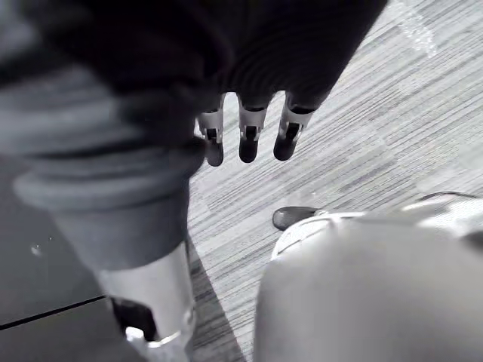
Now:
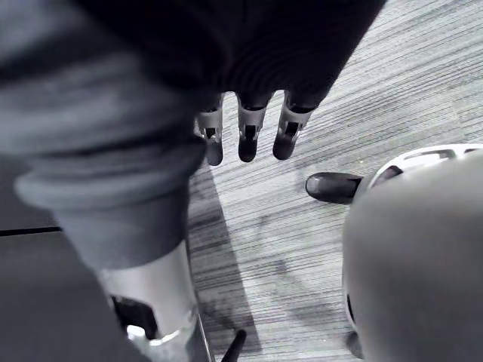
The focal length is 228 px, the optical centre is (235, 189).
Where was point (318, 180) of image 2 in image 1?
[283, 214]
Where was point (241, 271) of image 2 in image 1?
[229, 320]
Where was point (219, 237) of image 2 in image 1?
[202, 289]
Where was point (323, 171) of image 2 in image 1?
[285, 206]
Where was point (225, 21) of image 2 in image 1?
on the gripper
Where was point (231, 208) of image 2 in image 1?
[209, 257]
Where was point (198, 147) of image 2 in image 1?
on the gripper
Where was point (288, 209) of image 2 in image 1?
[262, 247]
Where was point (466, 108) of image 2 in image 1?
[390, 133]
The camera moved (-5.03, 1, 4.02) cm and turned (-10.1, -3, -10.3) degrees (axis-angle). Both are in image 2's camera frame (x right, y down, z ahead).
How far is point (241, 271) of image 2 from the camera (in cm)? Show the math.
Same point in image 1: (229, 320)
Lens distortion: small
With the camera's turn undone = (229, 320) rotated by (10.1, 3, 10.3) degrees = (223, 269)
Parallax in x = 223 - 241 = -18 px
Pixels from centre = 223 - 235 = -12 px
Depth = (focal length * move right - pixels from centre * move ahead) / parallax = (228 * (-5.03) - (-12) * 4.02) / (-18) = (-1146.84 - (-48.24)) / (-18) = -1098.6 / (-18) = 61.0 cm
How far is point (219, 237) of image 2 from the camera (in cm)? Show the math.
Same point in image 1: (202, 289)
Lens distortion: small
With the camera's turn undone = (202, 289) rotated by (10.1, 3, 10.3) degrees = (203, 238)
Parallax in x = 203 - 219 = -16 px
Pixels from centre = 203 - 235 = -32 px
Depth = (focal length * move right - pixels from centre * move ahead) / parallax = (228 * (-5.03) - (-32) * 4.02) / (-16) = (-1146.84 - (-128.64)) / (-16) = -1018.2 / (-16) = 63.6 cm
